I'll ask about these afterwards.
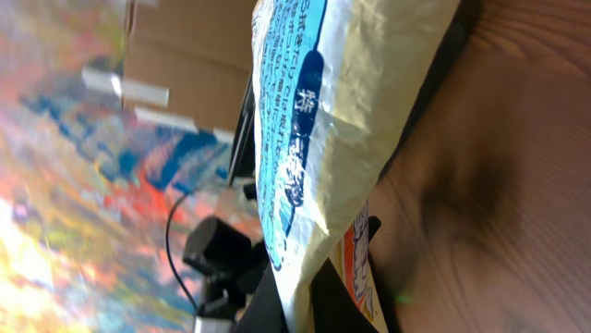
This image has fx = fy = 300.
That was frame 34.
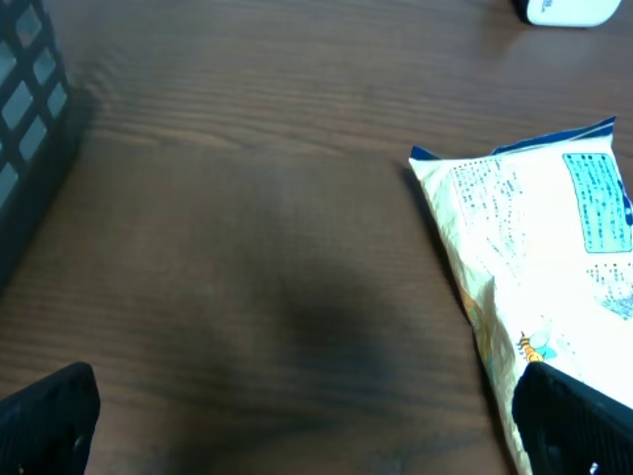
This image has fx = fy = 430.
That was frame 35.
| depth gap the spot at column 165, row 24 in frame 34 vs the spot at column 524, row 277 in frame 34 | 47 cm |
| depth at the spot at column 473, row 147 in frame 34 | 38 cm |
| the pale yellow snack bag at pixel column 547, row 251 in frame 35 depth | 23 cm |
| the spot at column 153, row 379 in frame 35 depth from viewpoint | 20 cm |
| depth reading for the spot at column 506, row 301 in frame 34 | 29 cm |
